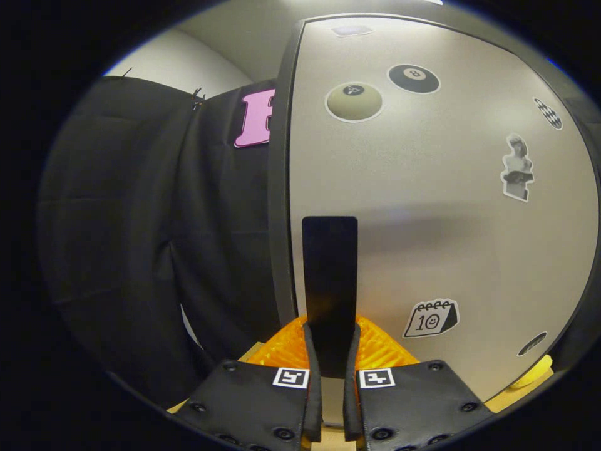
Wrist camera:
Is distance camera to the door handle @ x=329, y=275 smaller than 1.8 inches? Yes or no?

no

Identify the one closer to the camera: the cabinet door @ x=431, y=207 or pixel x=265, y=107. Use a full sentence.

In the comparison between the cabinet door @ x=431, y=207 and pixel x=265, y=107, the closer to the camera is the cabinet door @ x=431, y=207.

What is the distance between the camera and pixel x=397, y=107? Use a full sentence.

The camera is separated from pixel x=397, y=107 by 4.6 inches.

Say whether pixel x=375, y=254 sits closer to the lens than pixel x=233, y=195 does. Yes or no?

yes

How much distance separates the camera from pixel x=405, y=153? Use a full sentence.

Looking through the camera, pixel x=405, y=153 is about 4.7 inches away.

